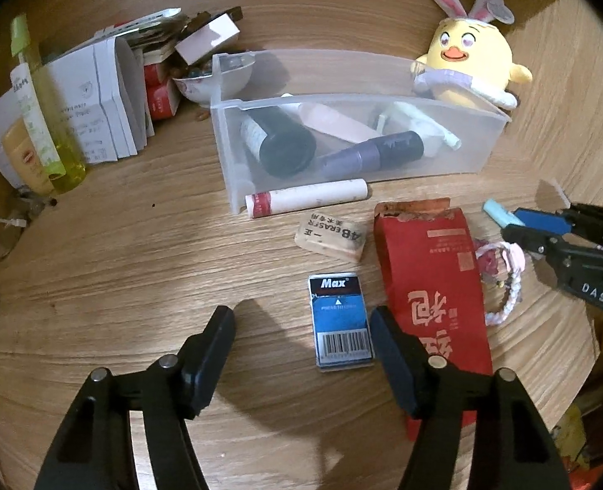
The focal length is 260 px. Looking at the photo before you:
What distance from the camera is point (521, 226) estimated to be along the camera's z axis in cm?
14.7

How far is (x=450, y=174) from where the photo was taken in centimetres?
21.2

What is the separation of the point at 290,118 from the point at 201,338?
11.4cm

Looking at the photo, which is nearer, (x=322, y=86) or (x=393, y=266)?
(x=393, y=266)

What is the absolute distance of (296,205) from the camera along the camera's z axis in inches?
6.49

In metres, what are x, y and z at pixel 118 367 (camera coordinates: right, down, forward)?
(-0.100, 0.067, 0.102)

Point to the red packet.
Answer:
[436,276]

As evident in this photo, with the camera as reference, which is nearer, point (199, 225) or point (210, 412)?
point (210, 412)

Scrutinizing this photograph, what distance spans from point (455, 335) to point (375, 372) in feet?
0.147

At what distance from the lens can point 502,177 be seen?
0.223 metres

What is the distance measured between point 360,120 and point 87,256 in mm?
213

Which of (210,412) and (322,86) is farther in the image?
(322,86)

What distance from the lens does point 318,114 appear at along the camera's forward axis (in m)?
0.129

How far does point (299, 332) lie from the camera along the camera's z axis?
0.123m

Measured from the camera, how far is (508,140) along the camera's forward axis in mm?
299

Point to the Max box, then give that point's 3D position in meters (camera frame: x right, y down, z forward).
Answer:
(340, 322), at (0.019, 0.037, 0.119)

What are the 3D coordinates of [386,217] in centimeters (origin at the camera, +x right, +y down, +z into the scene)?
(4.6, -1.5, 13.5)

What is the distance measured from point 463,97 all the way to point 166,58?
335mm

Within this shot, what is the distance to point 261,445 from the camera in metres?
0.088
